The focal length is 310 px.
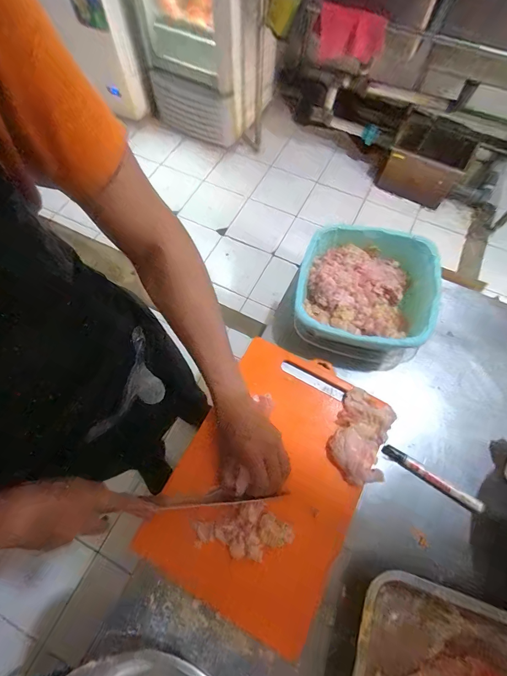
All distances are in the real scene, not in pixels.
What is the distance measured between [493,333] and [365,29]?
1.56m

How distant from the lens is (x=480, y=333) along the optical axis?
1.775ft

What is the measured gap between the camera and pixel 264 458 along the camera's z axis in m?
0.39

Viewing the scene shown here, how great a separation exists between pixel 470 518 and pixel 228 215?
6.022 feet

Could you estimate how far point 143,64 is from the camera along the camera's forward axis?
1741 mm

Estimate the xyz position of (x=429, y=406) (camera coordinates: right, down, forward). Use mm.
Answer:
(278, 111, 495)

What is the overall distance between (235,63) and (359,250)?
165.9 centimetres

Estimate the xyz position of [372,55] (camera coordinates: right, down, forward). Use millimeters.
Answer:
(543, -1291, 1482)

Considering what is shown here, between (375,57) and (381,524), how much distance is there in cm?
191.5

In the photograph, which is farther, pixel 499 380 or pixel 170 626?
pixel 499 380

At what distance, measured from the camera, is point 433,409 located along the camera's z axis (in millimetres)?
495

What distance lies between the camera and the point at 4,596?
1.05 metres

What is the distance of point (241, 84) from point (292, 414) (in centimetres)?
188.9

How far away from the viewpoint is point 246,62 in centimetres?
159.9

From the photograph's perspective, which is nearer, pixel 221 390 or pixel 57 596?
pixel 221 390

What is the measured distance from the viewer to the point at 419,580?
36.5 cm

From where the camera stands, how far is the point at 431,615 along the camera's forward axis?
1.239 ft

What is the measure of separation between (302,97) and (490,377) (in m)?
2.12

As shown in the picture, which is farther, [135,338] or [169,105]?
[169,105]

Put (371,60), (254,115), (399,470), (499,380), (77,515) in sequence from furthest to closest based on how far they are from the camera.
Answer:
(254,115), (371,60), (499,380), (399,470), (77,515)

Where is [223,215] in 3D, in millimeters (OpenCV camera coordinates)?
(-187, -739, 1915)

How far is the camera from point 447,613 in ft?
1.24

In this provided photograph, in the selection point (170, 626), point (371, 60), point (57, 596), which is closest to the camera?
point (170, 626)
